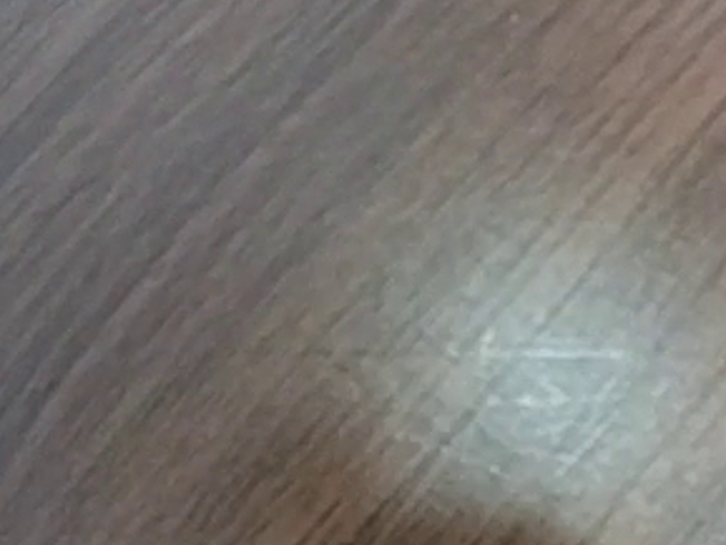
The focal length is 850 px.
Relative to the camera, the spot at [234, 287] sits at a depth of 11.6 cm.
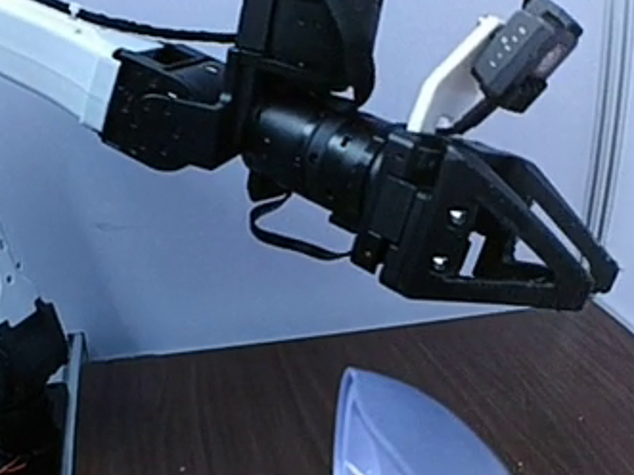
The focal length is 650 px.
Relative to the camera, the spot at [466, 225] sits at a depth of 26.9 cm.
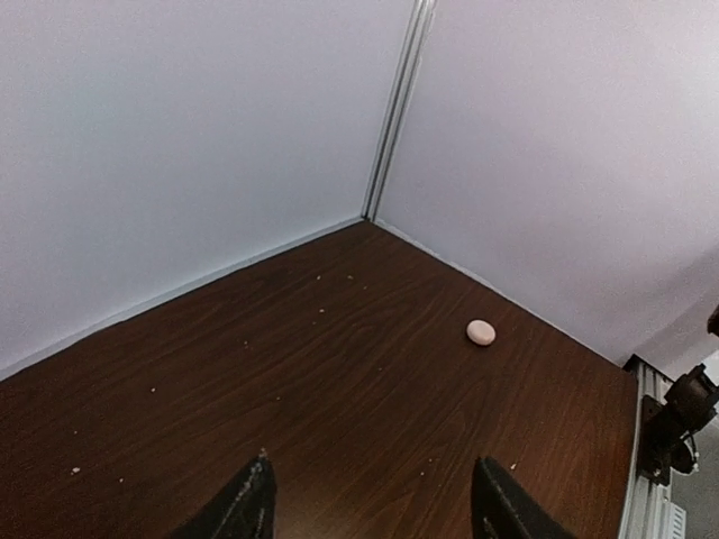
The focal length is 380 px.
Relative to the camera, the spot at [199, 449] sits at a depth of 35.0 cm.
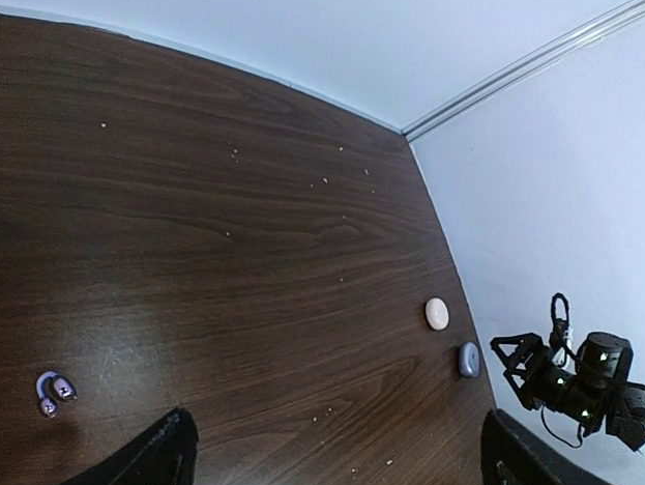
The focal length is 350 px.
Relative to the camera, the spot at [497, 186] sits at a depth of 65.4 cm.
